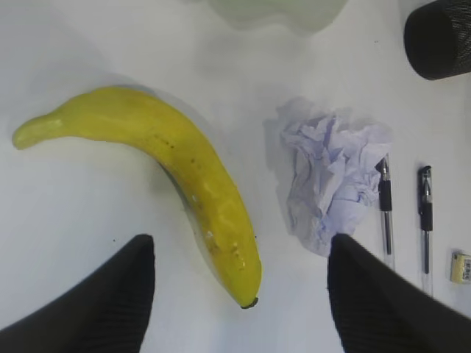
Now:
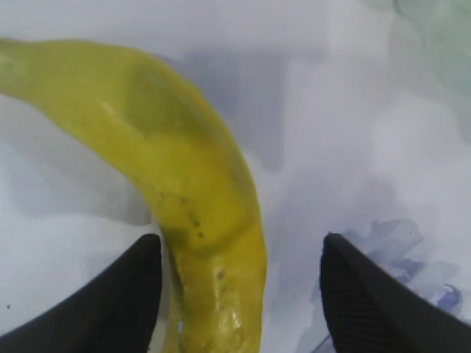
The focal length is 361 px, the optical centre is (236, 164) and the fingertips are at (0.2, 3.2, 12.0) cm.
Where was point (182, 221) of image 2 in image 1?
[160, 146]
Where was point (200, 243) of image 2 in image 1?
[174, 151]
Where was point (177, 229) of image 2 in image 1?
[161, 150]
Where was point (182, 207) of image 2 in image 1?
[156, 138]
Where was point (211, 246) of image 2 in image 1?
[179, 150]
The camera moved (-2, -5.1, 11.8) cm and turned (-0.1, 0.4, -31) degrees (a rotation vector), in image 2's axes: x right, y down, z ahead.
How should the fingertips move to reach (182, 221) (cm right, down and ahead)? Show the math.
Match in image 1: (160, 146)
Lens distortion: small
Without the rotation = (160, 146) rotated by (0.1, -0.4, 31) degrees = (178, 108)
Shift in y = 108 − 221 = -113 px
Pixels from centre = 108 − 164 = -56 px
Depth = (focal length × move down − pixels from centre × move ahead) / shift = (361 × (-5.1) − (-56) × 11.8) / (-113) = (-1841.1 − (-660.8)) / (-113) = -1180.3 / (-113) = 10.4 cm
Right of the camera = (x − centre x) × depth / focal length = (182 − 236) × 10.4 / 361 = -1.6 cm
Down from the camera = (y − centre y) × depth / focal length = (221 − 164) × 10.4 / 361 = 1.6 cm
From the fingertips = (right, down, depth) − fingertips = (-1.6, 1.6, 10.4) − (0.2, 3.2, 12.0) = (-1.8, -1.6, -1.6) cm
Would the fingertips close on that exact spot? no
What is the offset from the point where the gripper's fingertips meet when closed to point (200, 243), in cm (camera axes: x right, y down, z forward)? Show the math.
Match in image 1: (174, 151)
Lens distortion: small
Without the rotation = (174, 151) rotated by (0.1, -0.4, 31) degrees = (187, 120)
Shift in y = 120 − 243 = -123 px
Pixels from centre = 120 − 164 = -44 px
Depth = (focal length × move down − pixels from centre × move ahead) / shift = (361 × (-5.1) − (-44) × 11.8) / (-123) = (-1841.1 − (-519.2)) / (-123) = -1321.9 / (-123) = 10.7 cm
Right of the camera = (x − centre x) × depth / focal length = (200 − 236) × 10.7 / 361 = -1.1 cm
Down from the camera = (y − centre y) × depth / focal length = (243 − 164) × 10.7 / 361 = 2.3 cm
From the fingertips = (right, down, depth) − fingertips = (-1.1, 2.3, 10.7) − (0.2, 3.2, 12.0) = (-1.3, -0.9, -1.3) cm
Would the fingertips close on that exact spot? maybe
